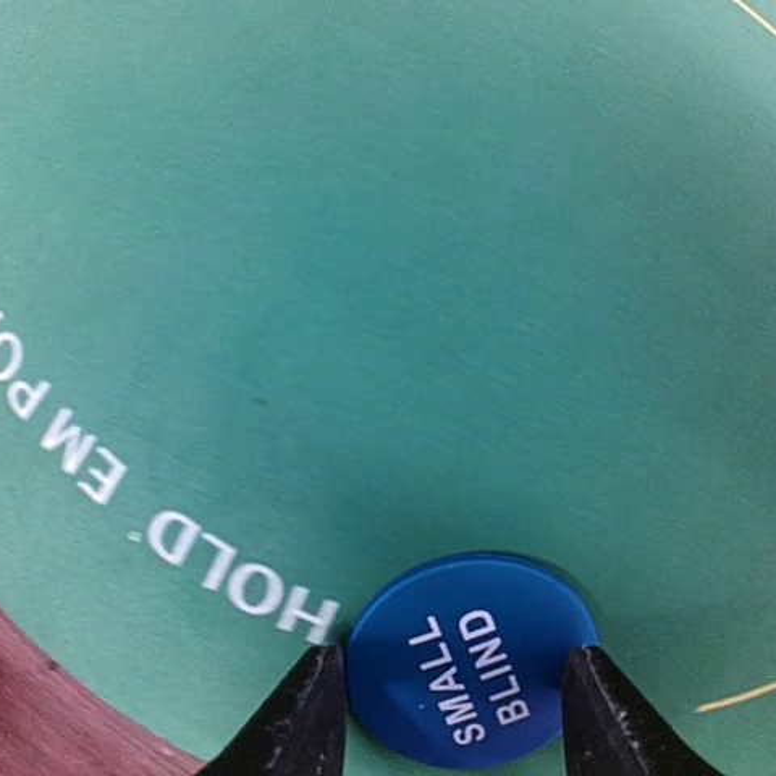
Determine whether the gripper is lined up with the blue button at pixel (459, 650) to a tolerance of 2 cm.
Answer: yes
